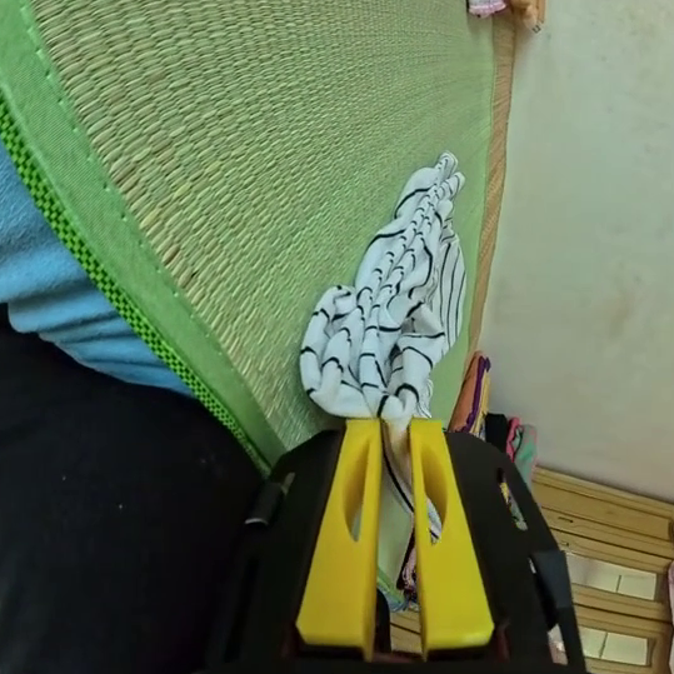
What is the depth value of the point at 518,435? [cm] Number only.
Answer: 199
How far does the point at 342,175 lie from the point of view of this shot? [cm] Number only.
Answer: 28
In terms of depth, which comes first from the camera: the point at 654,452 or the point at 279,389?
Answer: point at 279,389
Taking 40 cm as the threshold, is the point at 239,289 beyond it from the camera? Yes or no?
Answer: no
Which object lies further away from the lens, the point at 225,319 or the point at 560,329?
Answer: point at 560,329
